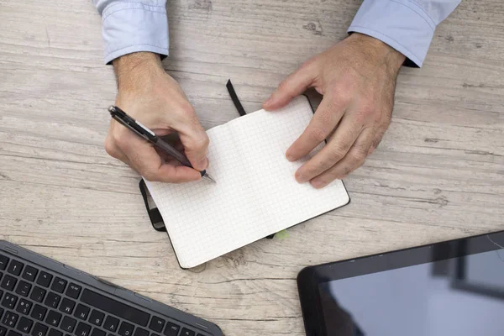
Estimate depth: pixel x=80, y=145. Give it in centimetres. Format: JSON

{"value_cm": 82.5}

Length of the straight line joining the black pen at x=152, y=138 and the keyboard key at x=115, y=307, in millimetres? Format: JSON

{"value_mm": 207}

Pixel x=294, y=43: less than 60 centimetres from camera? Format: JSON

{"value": false}

